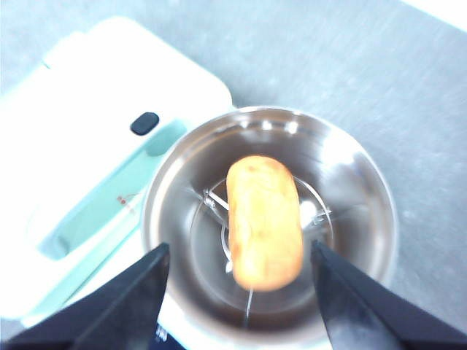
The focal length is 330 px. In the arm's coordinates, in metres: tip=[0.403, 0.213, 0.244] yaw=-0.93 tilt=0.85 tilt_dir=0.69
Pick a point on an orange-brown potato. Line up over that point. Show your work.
Orange-brown potato: at (264, 221)
Where the gripper would land: (247, 289)
Error right in the image ≈ 0.012 m
Error up in the image ≈ 0.037 m
Image right, in the arm's axes = (cos(yaw), sin(yaw)) = (cos(-0.93), sin(-0.93)) = (0.598, -0.802)
Image up, in the arm's axes = (-sin(yaw), cos(yaw)) = (0.802, 0.598)
Move = error right × image right + error up × image up = 0.012 × (0.598, -0.802) + 0.037 × (0.802, 0.598) = (0.037, 0.013) m
Goal = tip + move = (0.403, 0.213) + (0.037, 0.013) = (0.440, 0.226) m
Distance to move = √(0.037² + 0.013²) = 0.039 m
Lined up already (within 0.02 m)? 0.039 ≥ 0.02, so no
